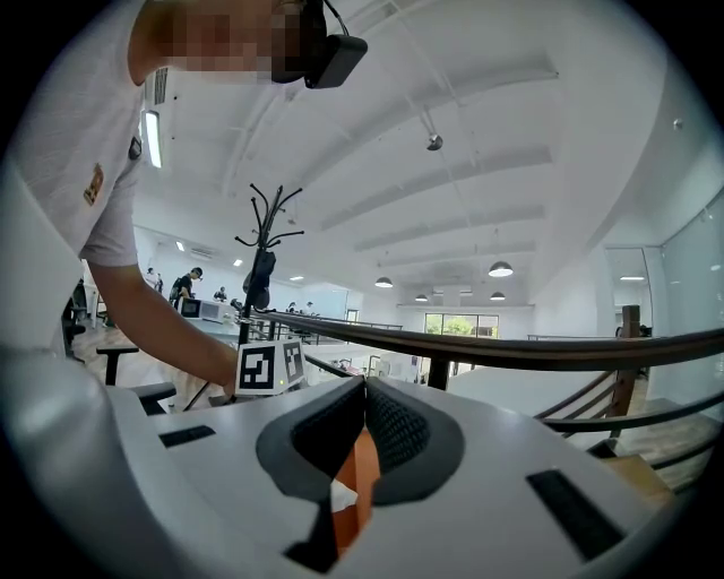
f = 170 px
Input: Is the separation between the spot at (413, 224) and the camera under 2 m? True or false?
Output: false
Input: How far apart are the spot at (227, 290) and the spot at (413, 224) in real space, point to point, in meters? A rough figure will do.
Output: roughly 7.3 m
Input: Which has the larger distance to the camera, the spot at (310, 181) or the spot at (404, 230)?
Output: Probably the spot at (404, 230).
